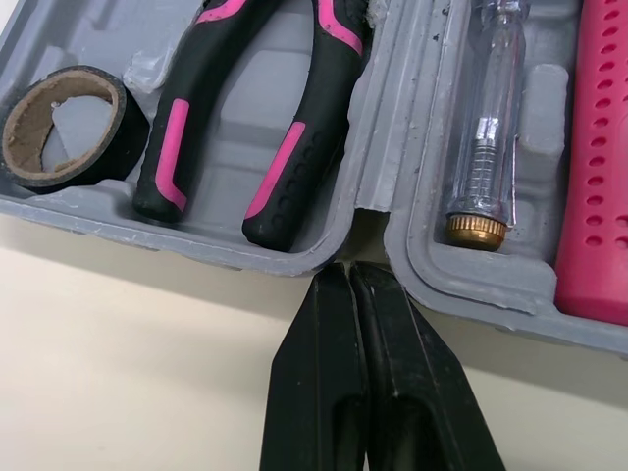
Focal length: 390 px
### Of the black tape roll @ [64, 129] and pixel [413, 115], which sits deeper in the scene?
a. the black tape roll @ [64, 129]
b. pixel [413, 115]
a

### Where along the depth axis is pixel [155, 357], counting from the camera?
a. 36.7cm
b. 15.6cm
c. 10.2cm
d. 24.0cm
c

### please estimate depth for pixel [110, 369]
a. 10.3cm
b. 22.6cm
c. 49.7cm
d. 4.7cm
a

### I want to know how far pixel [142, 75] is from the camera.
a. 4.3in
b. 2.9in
a

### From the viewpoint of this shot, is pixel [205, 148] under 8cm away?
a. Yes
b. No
b

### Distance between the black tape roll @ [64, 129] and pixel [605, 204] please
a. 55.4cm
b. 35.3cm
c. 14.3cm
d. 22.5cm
c

